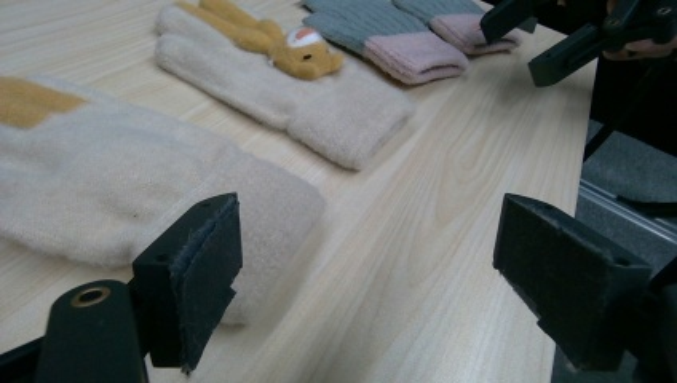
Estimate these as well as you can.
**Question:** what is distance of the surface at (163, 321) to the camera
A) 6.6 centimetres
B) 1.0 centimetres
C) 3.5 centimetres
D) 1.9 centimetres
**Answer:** A

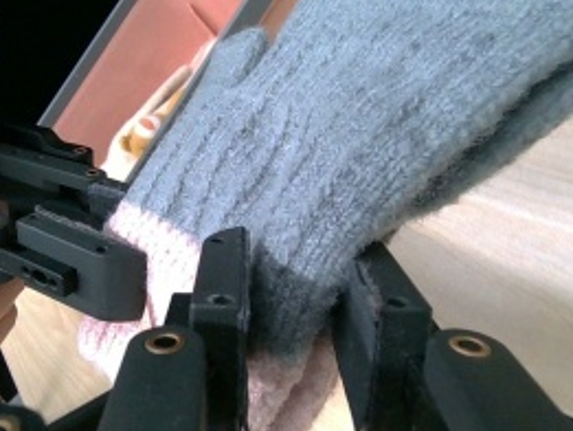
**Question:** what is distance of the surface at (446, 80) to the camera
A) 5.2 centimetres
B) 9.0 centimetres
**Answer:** B

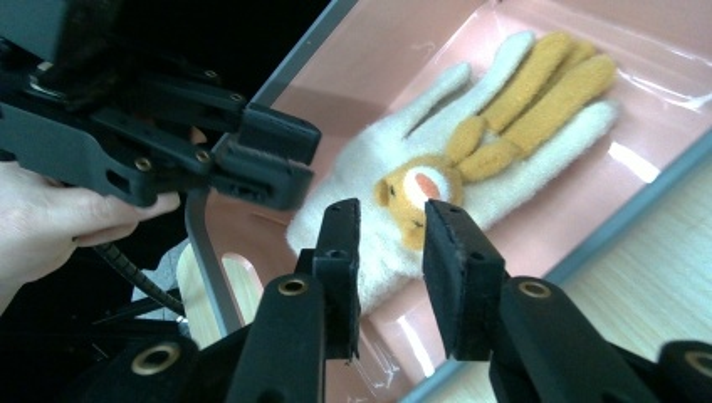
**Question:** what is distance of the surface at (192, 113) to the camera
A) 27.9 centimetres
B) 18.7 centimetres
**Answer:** B

